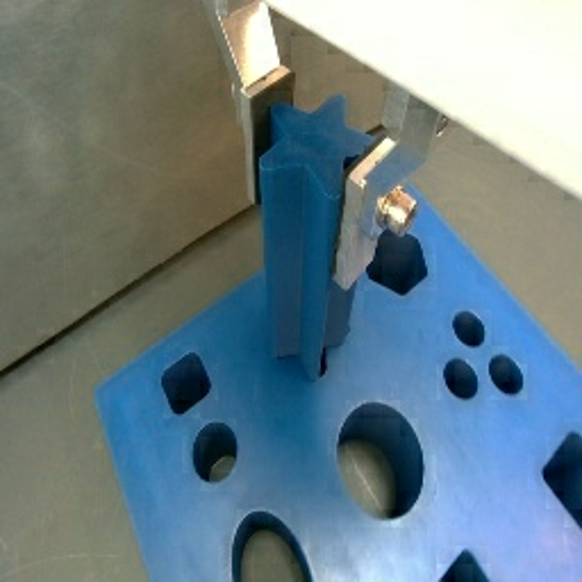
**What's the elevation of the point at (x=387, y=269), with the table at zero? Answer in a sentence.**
Relative to the table, the height of the point at (x=387, y=269) is 2 centimetres.

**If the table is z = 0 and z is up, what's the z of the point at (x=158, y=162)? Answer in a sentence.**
The point at (x=158, y=162) is 5 centimetres above the table.

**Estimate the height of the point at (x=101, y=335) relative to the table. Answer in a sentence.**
Relative to the table, the height of the point at (x=101, y=335) is 0 centimetres.

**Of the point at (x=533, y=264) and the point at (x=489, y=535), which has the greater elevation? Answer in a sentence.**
The one that's higher is the point at (x=489, y=535).

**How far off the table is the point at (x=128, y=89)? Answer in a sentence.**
Relative to the table, the height of the point at (x=128, y=89) is 8 centimetres.

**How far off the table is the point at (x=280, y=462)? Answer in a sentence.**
Measured up from the table, the point at (x=280, y=462) is at 5 centimetres.

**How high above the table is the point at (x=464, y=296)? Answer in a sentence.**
Relative to the table, the height of the point at (x=464, y=296) is 5 centimetres.

